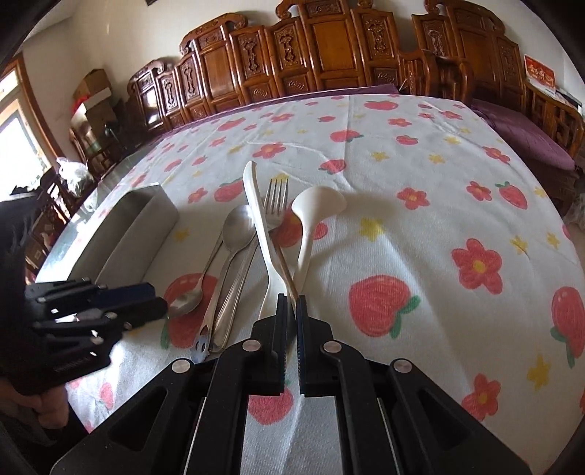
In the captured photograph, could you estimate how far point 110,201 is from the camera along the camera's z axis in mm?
475

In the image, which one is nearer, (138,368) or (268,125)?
(138,368)

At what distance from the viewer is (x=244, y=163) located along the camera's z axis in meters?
0.340

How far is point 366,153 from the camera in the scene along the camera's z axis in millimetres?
280

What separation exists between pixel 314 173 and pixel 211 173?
18.6cm

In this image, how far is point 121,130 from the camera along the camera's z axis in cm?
132.3

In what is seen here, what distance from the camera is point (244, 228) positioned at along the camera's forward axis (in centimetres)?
22.4

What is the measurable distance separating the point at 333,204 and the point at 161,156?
1.918ft

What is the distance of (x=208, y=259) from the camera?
8.81 inches

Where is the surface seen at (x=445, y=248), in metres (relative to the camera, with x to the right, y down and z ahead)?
(0.134, 0.001, 0.163)

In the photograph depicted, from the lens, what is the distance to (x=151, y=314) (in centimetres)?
14.1

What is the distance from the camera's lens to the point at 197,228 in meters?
0.263

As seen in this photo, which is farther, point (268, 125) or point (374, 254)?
point (268, 125)

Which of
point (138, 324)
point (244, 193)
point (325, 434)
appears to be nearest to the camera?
point (325, 434)

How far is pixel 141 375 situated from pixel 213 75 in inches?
60.69

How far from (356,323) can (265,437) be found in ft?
0.339

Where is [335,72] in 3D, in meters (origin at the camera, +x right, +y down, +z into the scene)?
(0.231, -0.908, 0.896)

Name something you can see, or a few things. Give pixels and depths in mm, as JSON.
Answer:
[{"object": "white plastic spoon", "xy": [310, 222], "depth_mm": 202}]
